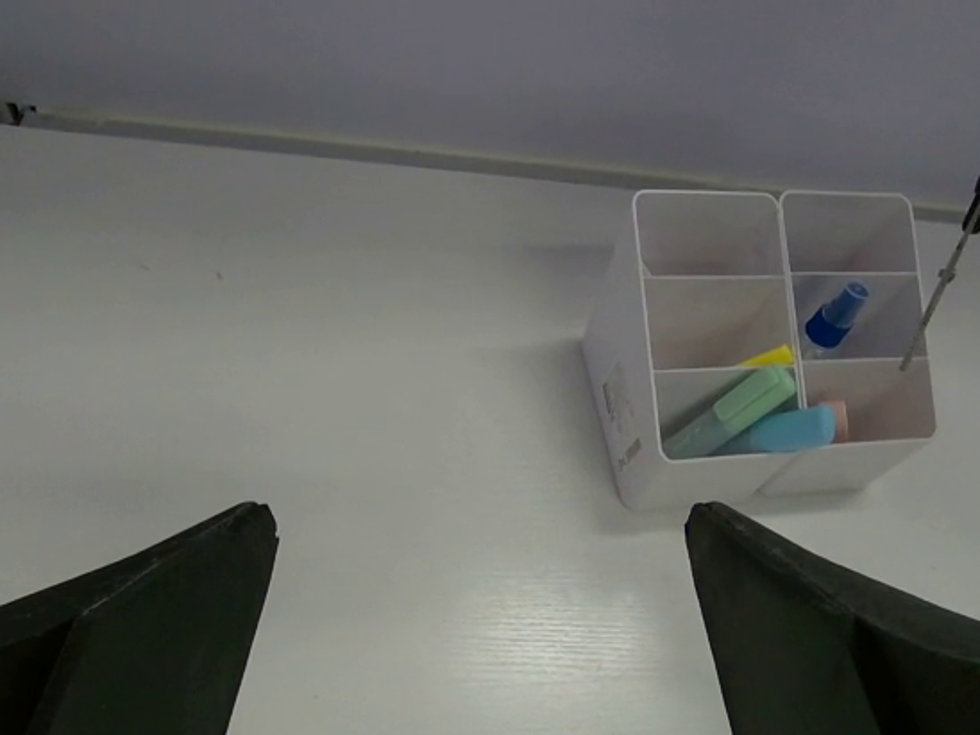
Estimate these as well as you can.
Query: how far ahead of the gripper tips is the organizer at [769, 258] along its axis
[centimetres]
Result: 27.6
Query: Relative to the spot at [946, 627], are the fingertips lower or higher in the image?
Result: higher
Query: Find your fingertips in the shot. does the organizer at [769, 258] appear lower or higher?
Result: higher
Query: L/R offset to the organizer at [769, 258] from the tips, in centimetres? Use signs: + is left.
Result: -17.0
